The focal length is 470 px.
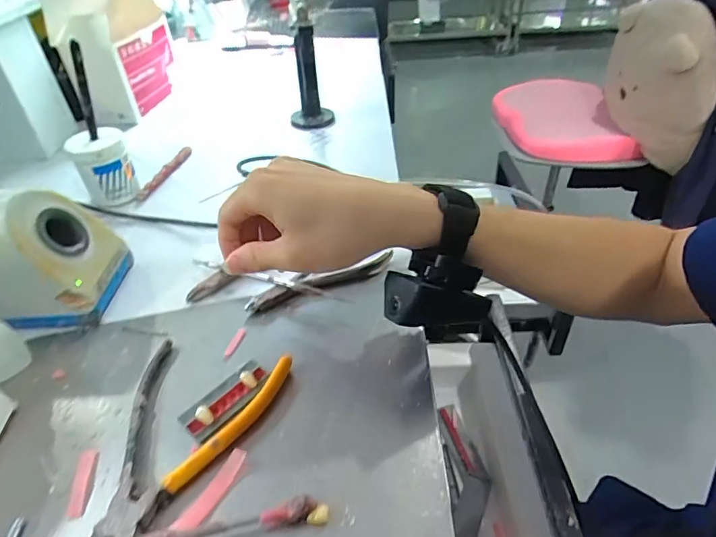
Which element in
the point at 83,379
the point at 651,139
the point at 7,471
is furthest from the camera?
the point at 651,139

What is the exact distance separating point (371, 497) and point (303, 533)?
0.040 metres

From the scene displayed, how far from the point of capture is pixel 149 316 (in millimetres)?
373

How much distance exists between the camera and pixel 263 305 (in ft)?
1.197

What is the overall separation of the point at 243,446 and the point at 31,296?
0.670 feet

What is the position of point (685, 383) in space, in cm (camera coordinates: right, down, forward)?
(74.3, 26.1, 105.8)

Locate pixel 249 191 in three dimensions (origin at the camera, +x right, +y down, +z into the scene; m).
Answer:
(-0.066, -0.047, 0.285)

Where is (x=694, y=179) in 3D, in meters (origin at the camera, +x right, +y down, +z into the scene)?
(0.794, -0.209, 1.100)

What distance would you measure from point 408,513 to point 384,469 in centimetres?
2.8

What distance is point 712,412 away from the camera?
104.4 centimetres

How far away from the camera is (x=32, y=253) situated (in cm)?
33.3

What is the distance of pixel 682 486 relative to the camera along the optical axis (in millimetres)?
1107

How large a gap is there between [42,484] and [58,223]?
0.614ft

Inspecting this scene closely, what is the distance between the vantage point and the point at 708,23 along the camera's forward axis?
97.5cm

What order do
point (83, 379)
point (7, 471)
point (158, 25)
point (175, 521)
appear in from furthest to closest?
point (158, 25), point (83, 379), point (7, 471), point (175, 521)

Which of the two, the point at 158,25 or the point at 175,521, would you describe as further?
the point at 158,25

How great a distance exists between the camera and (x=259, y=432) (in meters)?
0.285

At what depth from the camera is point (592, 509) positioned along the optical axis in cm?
50.7

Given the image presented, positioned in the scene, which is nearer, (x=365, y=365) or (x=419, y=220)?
(x=419, y=220)

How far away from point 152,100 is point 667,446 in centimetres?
132.8

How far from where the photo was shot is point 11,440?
11.49 inches

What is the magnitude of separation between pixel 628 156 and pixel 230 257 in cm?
125.1

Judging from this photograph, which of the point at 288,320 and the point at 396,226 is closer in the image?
the point at 396,226
